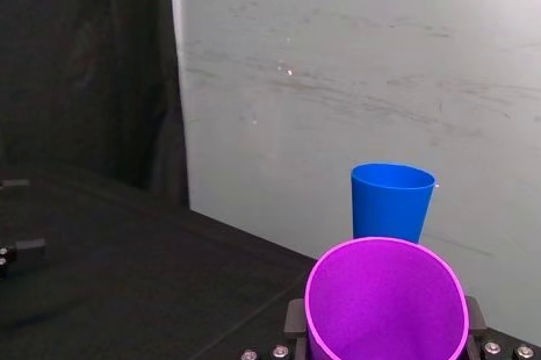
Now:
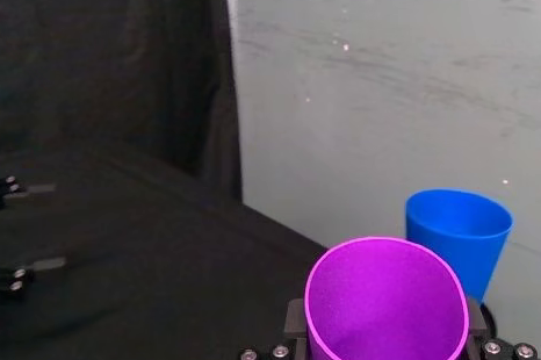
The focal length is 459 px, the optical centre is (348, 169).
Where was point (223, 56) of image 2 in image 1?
[170, 83]
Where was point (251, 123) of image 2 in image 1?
[198, 148]
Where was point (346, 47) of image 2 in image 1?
[290, 72]
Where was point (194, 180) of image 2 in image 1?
[148, 195]
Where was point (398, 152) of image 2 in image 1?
[341, 166]
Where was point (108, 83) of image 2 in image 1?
[56, 106]
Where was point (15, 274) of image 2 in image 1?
out of view
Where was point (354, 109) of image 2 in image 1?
[299, 129]
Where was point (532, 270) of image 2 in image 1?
[464, 264]
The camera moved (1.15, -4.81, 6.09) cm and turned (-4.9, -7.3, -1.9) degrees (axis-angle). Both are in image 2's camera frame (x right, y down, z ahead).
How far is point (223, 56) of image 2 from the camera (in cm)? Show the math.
Match in image 1: (170, 83)
Lens distortion: small
With the camera's turn undone = (170, 83) rotated by (4.9, 7.3, 1.9) degrees = (235, 41)
Disparity in y = 41 - 56 = -15 px
Pixels from centre = 41 - 169 = -128 px
Depth = (focal length * move down - pixels from centre * move ahead) / disparity = (459 * (-4.81) - (-128) * 6.09) / (-15) = (-2207.79 - (-779.52)) / (-15) = -1428.27 / (-15) = 95.2 cm
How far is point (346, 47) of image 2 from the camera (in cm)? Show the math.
Match in image 1: (290, 72)
Lens distortion: small
With the camera's turn undone = (290, 72) rotated by (4.9, 7.3, 1.9) degrees = (352, 30)
Disparity in y = 30 - 47 = -17 px
Pixels from centre = 30 - 169 = -139 px
Depth = (focal length * move down - pixels from centre * move ahead) / disparity = (459 * (-4.81) - (-139) * 6.09) / (-17) = (-2207.79 - (-846.51)) / (-17) = -1361.28 / (-17) = 80.1 cm
